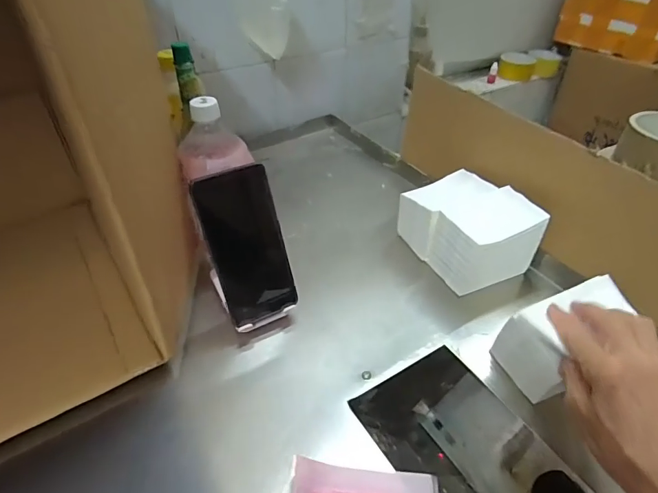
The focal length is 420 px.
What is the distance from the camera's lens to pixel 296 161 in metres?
0.767

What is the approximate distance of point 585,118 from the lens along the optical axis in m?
1.160

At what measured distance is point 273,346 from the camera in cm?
46.6

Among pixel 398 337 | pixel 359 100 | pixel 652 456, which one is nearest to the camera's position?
pixel 652 456

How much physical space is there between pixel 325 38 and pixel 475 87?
53.6cm

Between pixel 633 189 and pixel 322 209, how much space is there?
385 mm

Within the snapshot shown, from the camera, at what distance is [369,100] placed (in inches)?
34.42

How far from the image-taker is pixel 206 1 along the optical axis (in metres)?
0.615

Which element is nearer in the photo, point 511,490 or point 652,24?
point 511,490

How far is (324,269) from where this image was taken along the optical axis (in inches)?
21.20

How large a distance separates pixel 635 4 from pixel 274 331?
107.5 centimetres

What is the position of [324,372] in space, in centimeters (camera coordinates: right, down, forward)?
(-0.5, 13.1, 43.8)

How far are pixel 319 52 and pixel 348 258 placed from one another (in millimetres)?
427

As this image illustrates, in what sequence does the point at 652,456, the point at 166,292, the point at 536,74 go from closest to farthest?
the point at 652,456 < the point at 166,292 < the point at 536,74

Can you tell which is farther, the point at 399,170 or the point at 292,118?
the point at 292,118

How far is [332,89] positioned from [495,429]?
0.641 meters

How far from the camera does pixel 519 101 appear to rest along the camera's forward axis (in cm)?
113.1

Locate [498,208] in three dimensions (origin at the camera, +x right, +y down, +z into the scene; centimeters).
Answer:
(19.3, -4.3, 48.1)

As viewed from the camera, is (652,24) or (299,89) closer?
(299,89)

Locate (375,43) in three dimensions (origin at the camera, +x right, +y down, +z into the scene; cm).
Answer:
(8.9, -38.9, 81.3)

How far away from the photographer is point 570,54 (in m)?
1.121

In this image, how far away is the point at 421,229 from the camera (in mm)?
527

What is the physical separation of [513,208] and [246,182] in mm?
298
